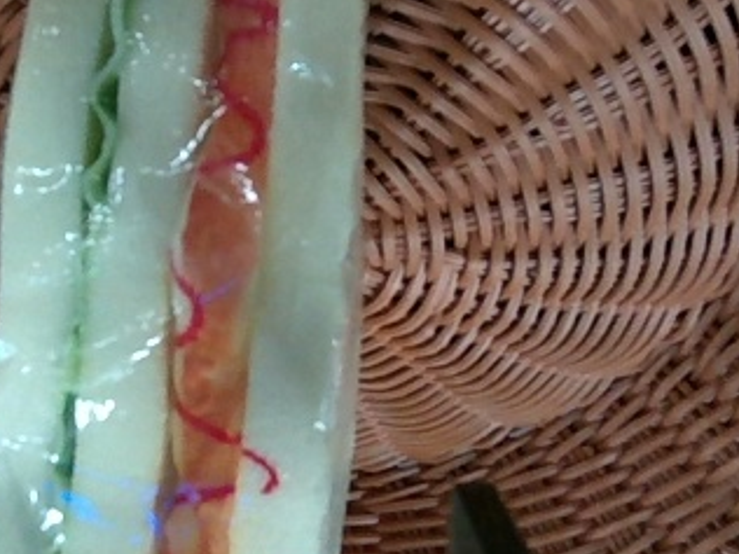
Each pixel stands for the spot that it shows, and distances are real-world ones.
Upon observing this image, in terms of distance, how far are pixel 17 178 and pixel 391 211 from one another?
3.21 inches

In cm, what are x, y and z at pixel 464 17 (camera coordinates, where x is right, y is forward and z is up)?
(1.6, 15.5, 4.5)

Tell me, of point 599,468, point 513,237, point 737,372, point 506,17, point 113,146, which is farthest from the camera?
point 599,468

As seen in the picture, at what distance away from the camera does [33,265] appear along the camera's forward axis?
0.125 meters

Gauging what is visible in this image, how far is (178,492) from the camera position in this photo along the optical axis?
5.05 inches

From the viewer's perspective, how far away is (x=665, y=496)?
0.237m

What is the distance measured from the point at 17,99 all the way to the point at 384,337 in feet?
0.379

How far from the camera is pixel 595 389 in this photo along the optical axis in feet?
0.801

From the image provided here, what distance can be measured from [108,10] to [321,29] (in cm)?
3.0

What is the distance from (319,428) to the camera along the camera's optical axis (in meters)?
0.129

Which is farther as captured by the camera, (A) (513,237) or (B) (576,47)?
(A) (513,237)

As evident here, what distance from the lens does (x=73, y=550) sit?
0.128m

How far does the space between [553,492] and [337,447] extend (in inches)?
5.45

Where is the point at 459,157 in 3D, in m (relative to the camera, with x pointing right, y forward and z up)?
(0.017, 0.177, 0.023)

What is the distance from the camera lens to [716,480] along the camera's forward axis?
0.745ft

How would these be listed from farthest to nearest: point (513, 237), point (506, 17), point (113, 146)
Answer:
point (513, 237), point (506, 17), point (113, 146)

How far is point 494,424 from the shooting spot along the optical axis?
0.255 metres

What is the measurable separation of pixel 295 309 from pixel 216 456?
24mm

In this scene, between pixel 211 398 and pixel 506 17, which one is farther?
pixel 506 17

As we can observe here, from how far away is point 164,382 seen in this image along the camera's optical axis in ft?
0.414

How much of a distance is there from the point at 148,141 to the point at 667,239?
12.2 centimetres

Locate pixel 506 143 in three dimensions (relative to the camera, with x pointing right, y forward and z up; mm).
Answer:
(26, 175, 26)
